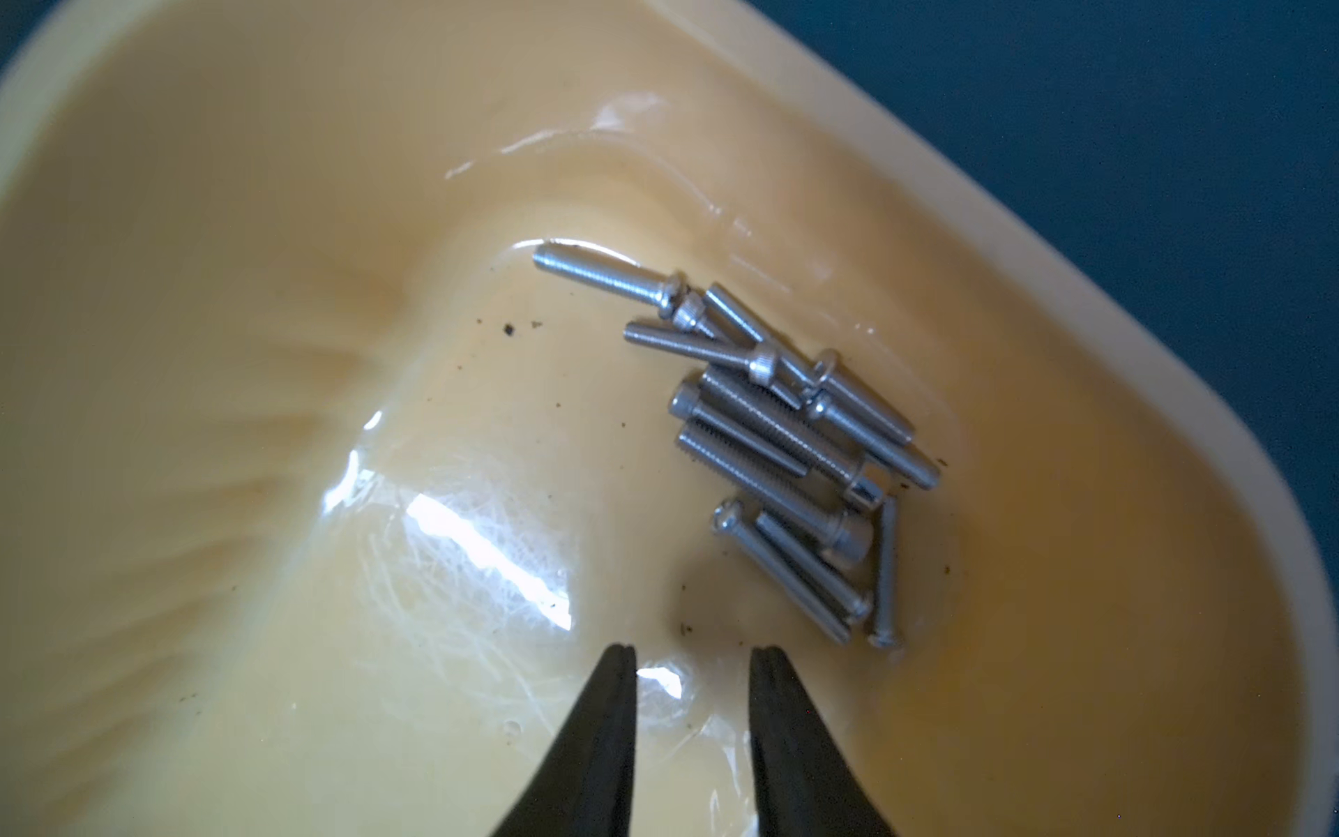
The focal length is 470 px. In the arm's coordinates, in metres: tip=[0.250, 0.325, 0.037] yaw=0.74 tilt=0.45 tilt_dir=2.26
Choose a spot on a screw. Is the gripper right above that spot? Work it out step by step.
Screw: at (727, 518)
Going straight down, the gripper lands at: (673, 629)
Gap right in the image ≈ 0.014 m
Gap up in the image ≈ 0.027 m
Image right, in the arm's axes = (cos(yaw), sin(yaw)) = (cos(0.74), sin(0.74)) = (0.738, 0.674)
Image up, in the arm's axes = (-sin(yaw), cos(yaw)) = (-0.674, 0.738)
Move = gap right · image right + gap up · image up = 0.014 · (0.738, 0.674) + 0.027 · (-0.674, 0.738) = (-0.008, 0.029) m
Goal = tip + move = (0.250, 0.325) + (-0.008, 0.029) = (0.242, 0.354) m
Length of the move = √((-0.008)² + 0.029²) = 0.030 m
Lined up (within 0.02 m)? 0.030 ≥ 0.02, so no
